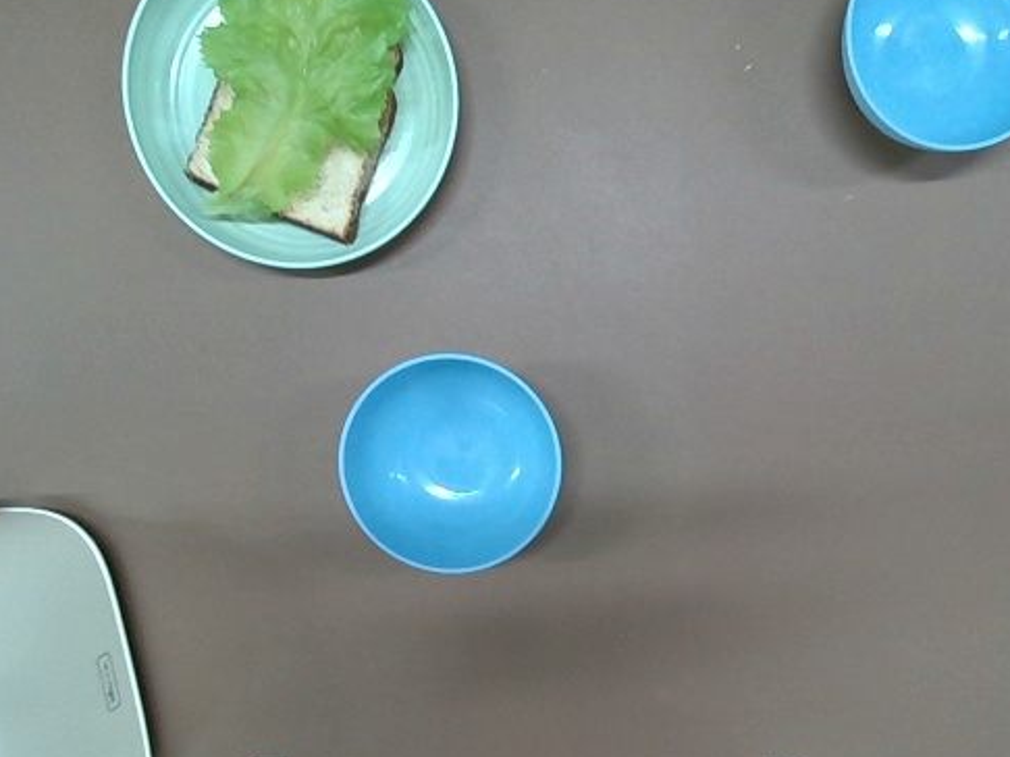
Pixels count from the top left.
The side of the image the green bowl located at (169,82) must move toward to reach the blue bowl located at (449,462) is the right.
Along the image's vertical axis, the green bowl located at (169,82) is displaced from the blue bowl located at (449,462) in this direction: up.
